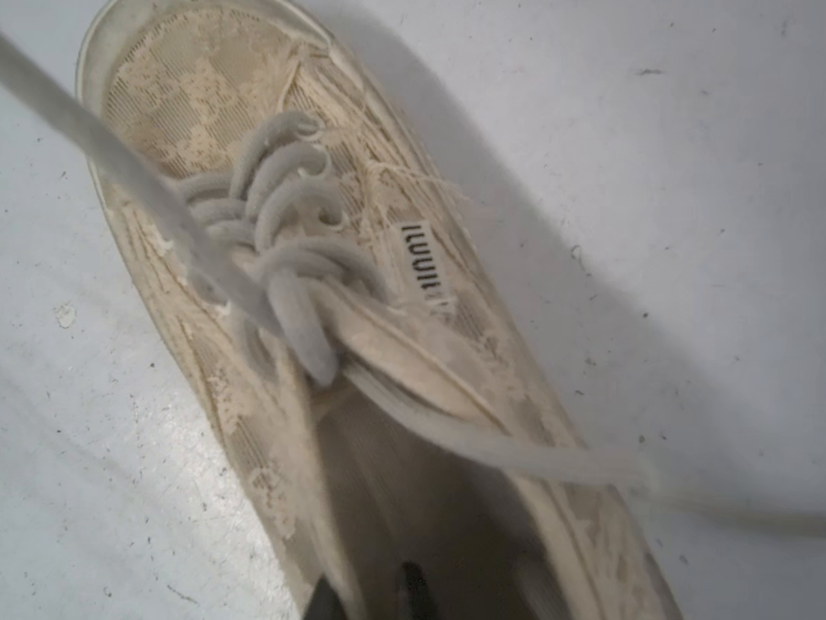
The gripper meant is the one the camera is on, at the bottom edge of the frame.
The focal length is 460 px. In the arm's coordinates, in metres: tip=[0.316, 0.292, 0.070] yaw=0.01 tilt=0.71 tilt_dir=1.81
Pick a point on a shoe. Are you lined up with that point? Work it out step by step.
Shoe: at (218, 79)
Where the gripper would land if lowered straight down: (371, 595)
Offset right in the image ≈ -0.052 m
Offset up in the image ≈ 0.132 m
Image right, in the arm's axes = (cos(yaw), sin(yaw)) = (cos(0.01), sin(0.01)) = (1.000, 0.010)
Image up, in the arm's axes = (-sin(yaw), cos(yaw)) = (-0.010, 1.000)
Move = offset right · image right + offset up · image up = -0.052 · (1.000, 0.010) + 0.132 · (-0.010, 1.000) = (-0.053, 0.131) m
Target = tip + move = (0.316, 0.292) + (-0.053, 0.131) = (0.263, 0.423) m
Length of the move = √((-0.053)² + 0.131²) = 0.141 m
Lined up (within 0.02 m)? 0.141 ≥ 0.02, so no
